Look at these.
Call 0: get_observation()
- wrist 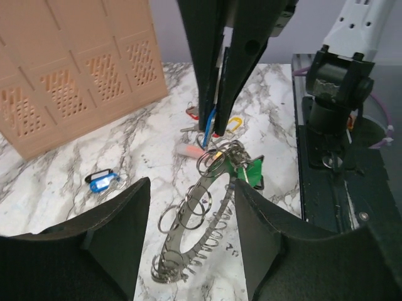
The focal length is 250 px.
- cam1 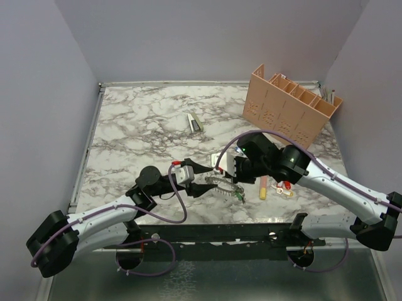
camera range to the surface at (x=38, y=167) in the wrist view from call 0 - 456 millimetres.
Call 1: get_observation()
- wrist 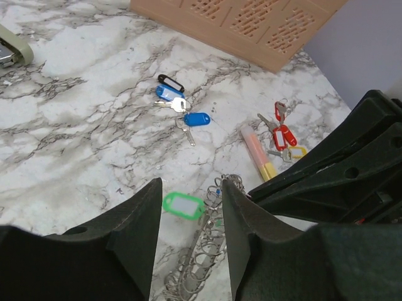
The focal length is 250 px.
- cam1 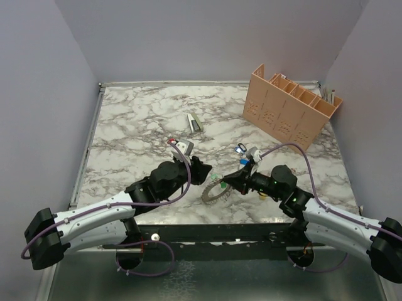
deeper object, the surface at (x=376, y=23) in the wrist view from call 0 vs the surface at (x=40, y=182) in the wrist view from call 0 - The surface at (x=40, y=182) in the wrist view from call 0.
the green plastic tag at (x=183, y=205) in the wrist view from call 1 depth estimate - 337 millimetres.
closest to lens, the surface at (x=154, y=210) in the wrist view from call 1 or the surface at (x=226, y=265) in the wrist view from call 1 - The surface at (x=154, y=210) in the wrist view from call 1.
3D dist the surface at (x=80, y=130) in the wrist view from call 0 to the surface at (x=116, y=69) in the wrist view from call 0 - 146 millimetres.
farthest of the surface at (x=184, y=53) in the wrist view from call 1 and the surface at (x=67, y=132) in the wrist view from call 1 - The surface at (x=184, y=53) in the wrist view from call 1.
